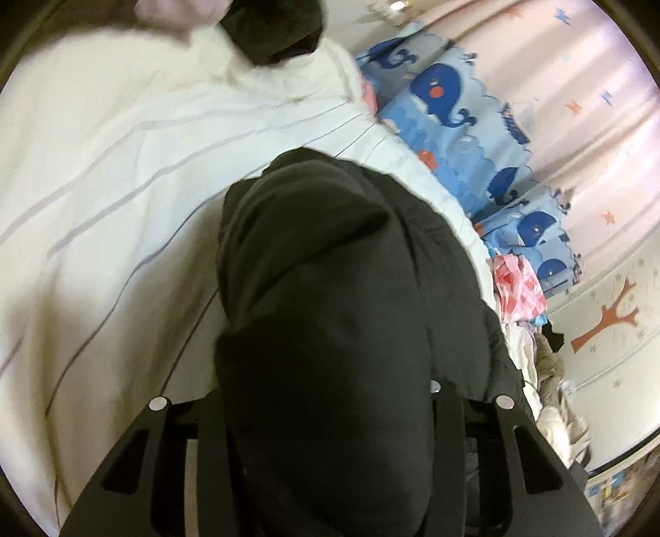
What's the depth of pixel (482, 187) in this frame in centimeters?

92.2

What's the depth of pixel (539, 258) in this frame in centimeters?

97.9

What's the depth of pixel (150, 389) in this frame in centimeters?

9.6

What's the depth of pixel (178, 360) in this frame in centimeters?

11.5

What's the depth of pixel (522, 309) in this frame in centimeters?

73.8

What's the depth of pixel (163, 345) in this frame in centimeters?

11.3

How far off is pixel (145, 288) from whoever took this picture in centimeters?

12.0

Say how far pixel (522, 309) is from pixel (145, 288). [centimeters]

103.0

